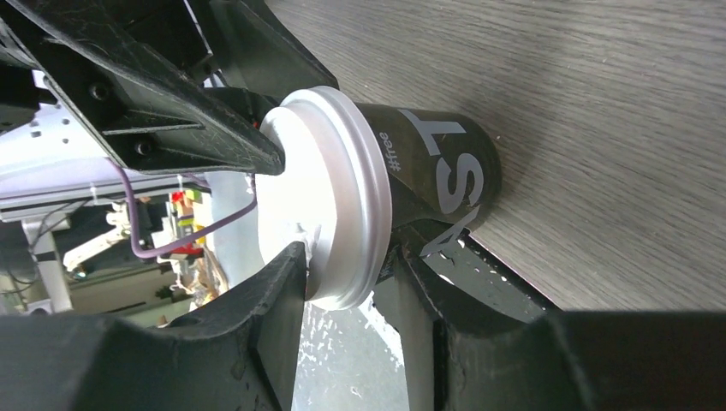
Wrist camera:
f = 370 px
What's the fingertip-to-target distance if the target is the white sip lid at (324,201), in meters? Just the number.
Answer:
0.032
